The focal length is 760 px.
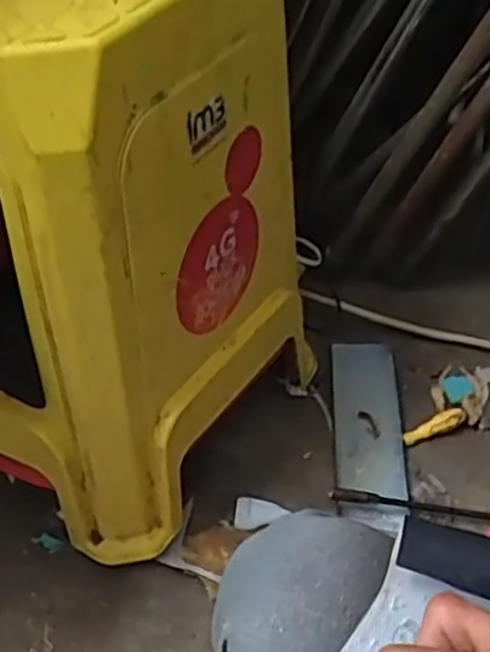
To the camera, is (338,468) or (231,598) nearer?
(231,598)

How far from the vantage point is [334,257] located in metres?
1.003

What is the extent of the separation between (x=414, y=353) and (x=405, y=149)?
23.8 centimetres

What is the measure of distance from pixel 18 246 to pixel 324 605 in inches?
12.94

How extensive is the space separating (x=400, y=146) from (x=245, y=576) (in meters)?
0.664

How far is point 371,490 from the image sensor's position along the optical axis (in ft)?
2.588

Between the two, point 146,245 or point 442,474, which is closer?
point 146,245

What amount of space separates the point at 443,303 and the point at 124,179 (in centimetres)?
64.6

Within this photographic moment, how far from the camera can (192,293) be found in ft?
2.052

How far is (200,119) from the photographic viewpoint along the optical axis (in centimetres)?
55.0

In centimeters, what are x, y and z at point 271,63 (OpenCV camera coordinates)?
(1.8, -19.6, 61.1)

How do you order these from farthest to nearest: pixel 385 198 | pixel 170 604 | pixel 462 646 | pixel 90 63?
pixel 385 198, pixel 170 604, pixel 90 63, pixel 462 646

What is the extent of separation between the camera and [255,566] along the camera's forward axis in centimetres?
34.5

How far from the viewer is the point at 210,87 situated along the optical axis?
54.5 centimetres

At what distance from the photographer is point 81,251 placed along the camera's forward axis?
19.94 inches

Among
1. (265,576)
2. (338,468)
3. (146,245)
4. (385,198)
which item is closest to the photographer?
(265,576)

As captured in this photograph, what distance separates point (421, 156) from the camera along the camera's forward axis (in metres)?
0.923

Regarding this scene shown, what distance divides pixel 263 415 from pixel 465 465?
0.758 ft

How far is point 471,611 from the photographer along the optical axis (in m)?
0.272

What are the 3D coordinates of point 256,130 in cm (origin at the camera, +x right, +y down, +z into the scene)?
(0.8, -15.0, 61.8)

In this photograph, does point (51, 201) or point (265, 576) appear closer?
point (265, 576)

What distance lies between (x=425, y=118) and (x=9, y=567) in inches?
25.42

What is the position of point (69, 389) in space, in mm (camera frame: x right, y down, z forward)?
(-140, 51, 595)
